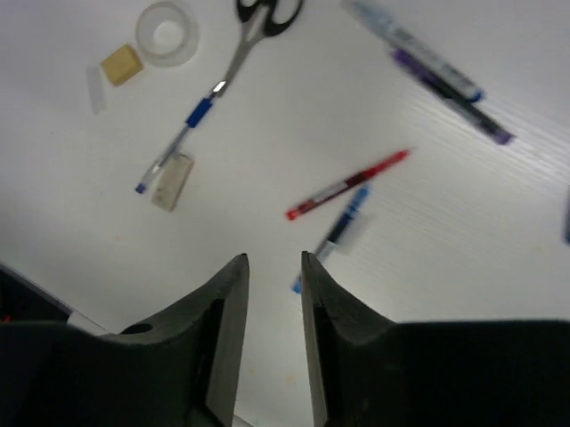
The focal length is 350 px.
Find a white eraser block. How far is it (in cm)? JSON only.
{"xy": [171, 181], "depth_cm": 33.2}
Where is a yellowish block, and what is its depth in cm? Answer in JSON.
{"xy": [120, 65], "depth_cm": 31.9}
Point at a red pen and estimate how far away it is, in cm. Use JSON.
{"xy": [347, 186], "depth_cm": 29.9}
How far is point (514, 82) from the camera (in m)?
0.27
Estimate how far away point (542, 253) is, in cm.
28.2
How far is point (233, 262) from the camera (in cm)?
12.8
